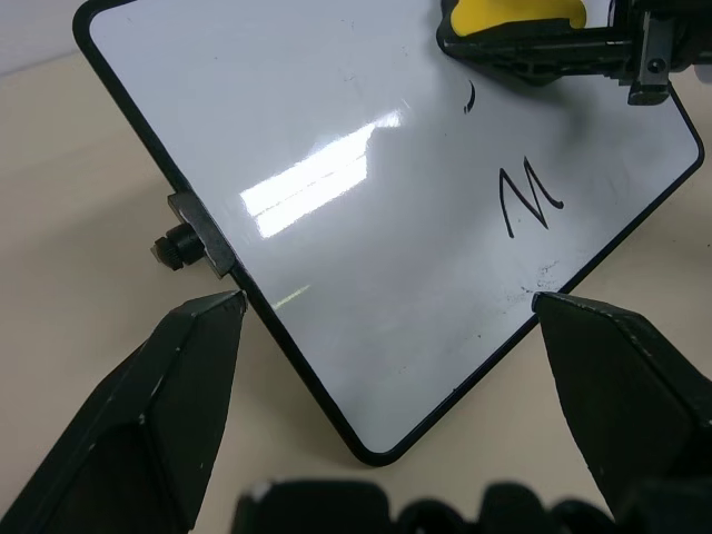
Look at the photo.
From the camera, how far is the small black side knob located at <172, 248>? About 12.2 cm.
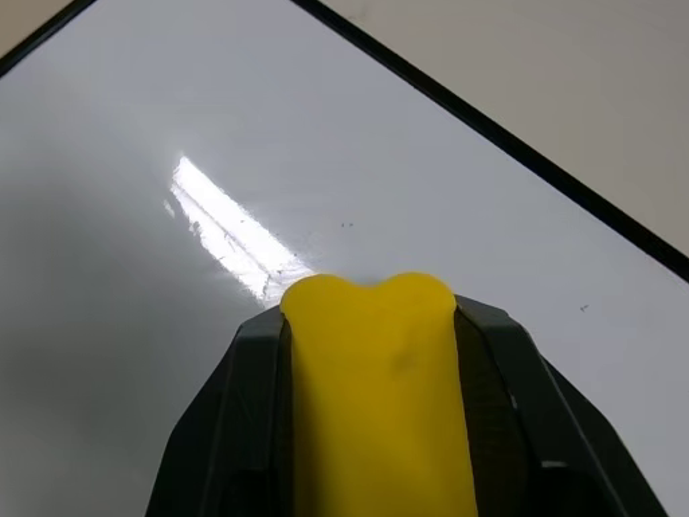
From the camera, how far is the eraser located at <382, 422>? About 8.5 cm.
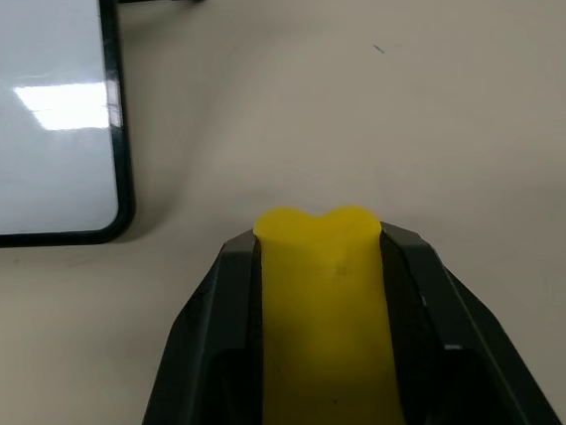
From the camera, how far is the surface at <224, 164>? About 11.6 cm.
